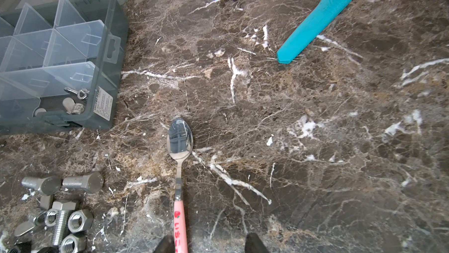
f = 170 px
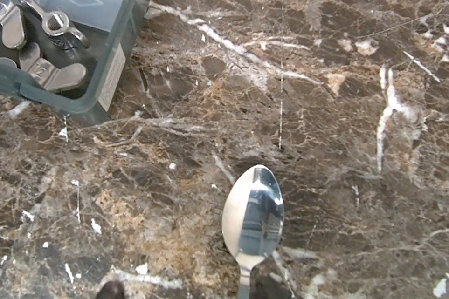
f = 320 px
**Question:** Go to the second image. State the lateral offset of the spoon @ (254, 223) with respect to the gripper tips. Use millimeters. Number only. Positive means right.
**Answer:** +37

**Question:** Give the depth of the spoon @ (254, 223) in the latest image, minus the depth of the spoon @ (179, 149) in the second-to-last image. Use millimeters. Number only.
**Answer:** -29

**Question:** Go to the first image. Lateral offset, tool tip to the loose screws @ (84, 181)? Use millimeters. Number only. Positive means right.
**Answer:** -156

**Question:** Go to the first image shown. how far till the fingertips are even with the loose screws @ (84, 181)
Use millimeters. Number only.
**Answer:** 107

